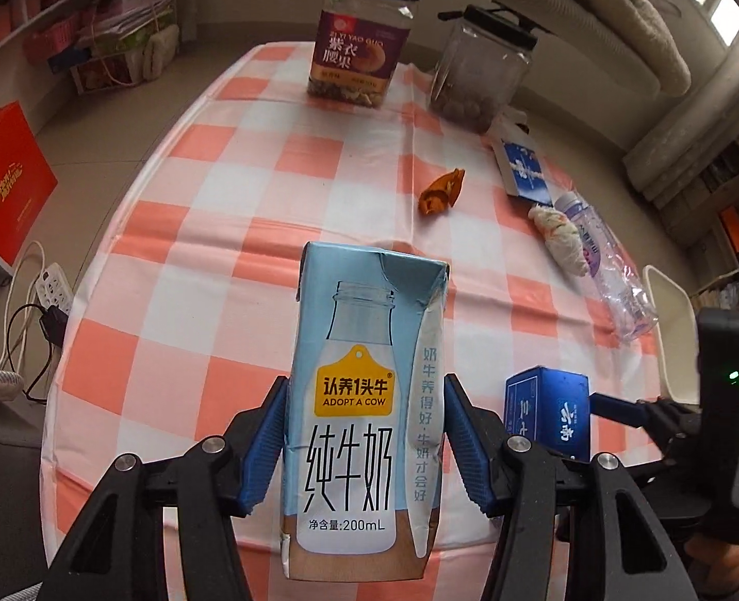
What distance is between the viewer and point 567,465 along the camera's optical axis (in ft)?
0.227

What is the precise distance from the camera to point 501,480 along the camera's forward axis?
6.6 centimetres

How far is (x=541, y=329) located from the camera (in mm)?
253

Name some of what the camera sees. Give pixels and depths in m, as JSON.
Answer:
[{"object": "checked tablecloth", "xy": [249, 231], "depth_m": 0.226}, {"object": "light-blue milk carton", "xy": [368, 407], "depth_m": 0.095}]

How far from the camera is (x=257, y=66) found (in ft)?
1.088

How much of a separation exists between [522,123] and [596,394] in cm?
98.2

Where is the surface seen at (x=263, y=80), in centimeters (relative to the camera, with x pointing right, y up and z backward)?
(-13.4, 28.1, -31.7)

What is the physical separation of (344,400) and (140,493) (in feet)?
0.217

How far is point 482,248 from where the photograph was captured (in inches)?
10.76

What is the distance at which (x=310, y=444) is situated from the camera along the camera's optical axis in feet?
0.290

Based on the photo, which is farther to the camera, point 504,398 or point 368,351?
point 504,398

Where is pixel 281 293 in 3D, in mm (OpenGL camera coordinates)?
(-60, 5, -212)

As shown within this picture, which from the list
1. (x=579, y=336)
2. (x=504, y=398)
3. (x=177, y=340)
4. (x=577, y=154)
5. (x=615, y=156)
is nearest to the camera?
(x=177, y=340)

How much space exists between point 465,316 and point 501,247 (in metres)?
0.090

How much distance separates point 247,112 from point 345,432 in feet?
1.104

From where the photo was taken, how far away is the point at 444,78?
309mm

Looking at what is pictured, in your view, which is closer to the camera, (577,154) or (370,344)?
(370,344)

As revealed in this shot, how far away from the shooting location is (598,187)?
0.946 metres
